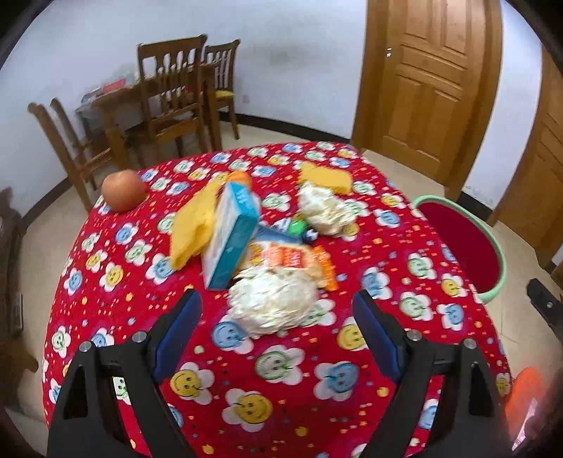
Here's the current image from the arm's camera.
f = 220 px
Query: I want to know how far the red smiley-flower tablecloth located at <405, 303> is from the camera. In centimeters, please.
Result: 18.4
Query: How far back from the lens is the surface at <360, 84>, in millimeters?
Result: 1195
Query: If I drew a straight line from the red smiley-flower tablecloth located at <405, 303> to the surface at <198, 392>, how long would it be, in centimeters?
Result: 20.6
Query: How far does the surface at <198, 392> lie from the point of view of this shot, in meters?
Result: 0.128
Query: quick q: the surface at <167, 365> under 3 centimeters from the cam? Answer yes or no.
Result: No.
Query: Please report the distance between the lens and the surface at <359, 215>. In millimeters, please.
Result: 274
